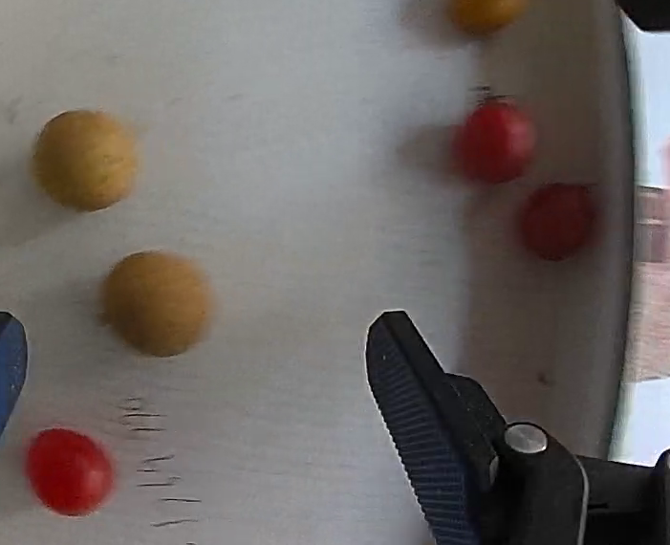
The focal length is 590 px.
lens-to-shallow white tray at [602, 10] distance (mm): 157
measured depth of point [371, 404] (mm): 160
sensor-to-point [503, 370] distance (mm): 169
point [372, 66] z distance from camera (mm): 164
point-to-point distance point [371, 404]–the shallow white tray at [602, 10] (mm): 134
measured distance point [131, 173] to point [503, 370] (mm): 118
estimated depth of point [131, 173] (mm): 137
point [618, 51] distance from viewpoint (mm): 150
